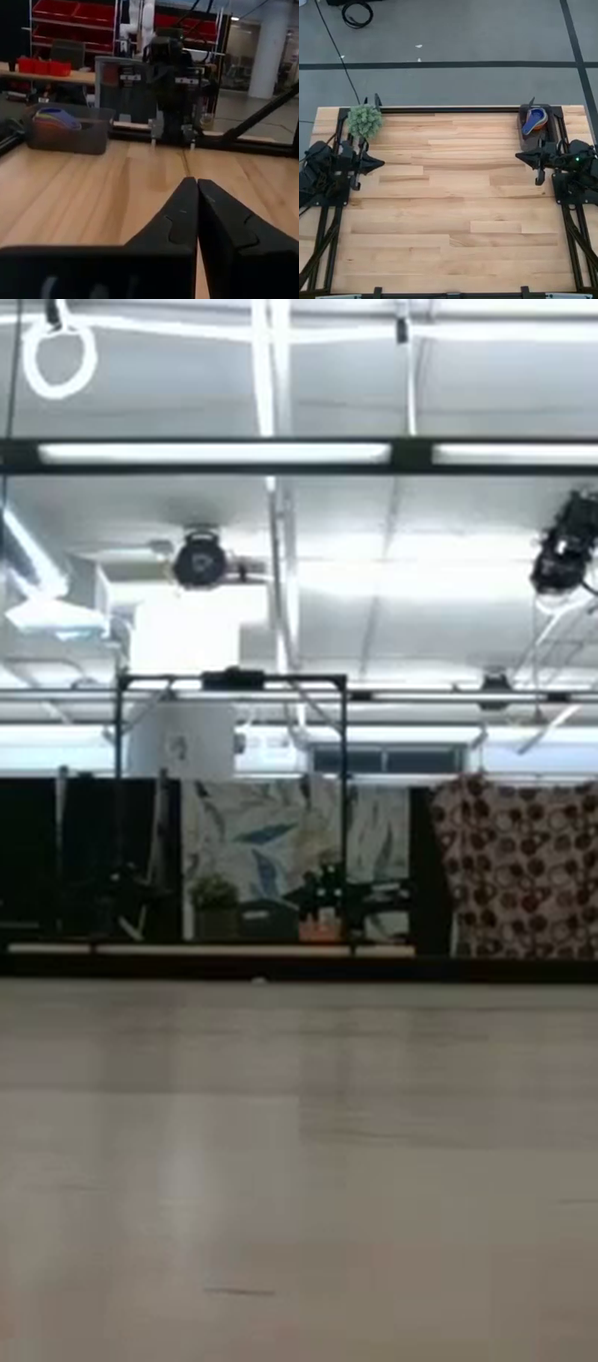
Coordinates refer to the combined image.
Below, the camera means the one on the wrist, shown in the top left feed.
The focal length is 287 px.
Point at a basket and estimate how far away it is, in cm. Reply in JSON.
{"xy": [67, 132], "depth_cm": 62.0}
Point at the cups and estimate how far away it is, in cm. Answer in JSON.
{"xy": [56, 118], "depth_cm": 62.0}
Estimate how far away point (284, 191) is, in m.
0.595
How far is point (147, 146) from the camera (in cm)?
74.3
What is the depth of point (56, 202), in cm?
44.3
